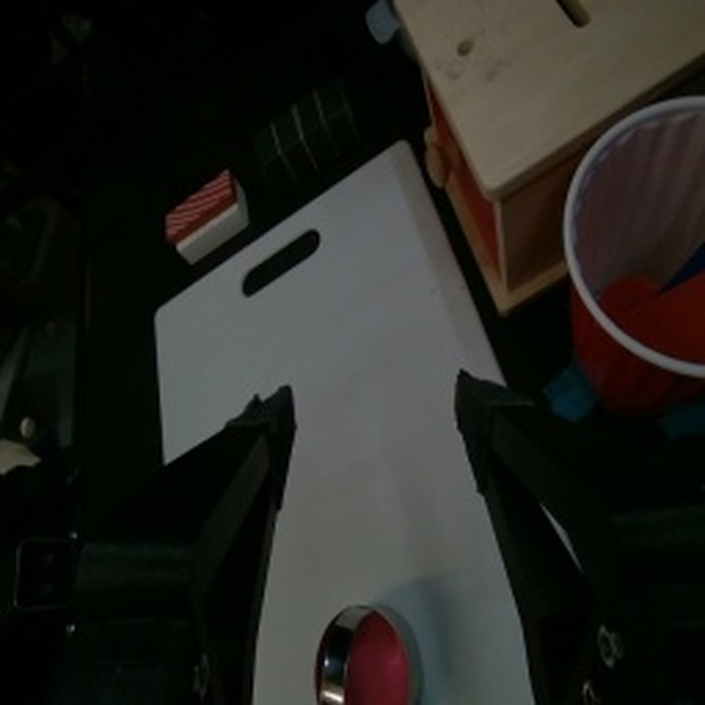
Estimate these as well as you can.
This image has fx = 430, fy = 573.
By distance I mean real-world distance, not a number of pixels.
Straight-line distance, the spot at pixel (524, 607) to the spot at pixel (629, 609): 4.0 centimetres.
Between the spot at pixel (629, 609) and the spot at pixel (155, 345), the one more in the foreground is the spot at pixel (629, 609).
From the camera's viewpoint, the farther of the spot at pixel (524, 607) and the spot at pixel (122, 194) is the spot at pixel (122, 194).
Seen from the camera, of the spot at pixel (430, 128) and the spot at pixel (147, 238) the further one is the spot at pixel (147, 238).
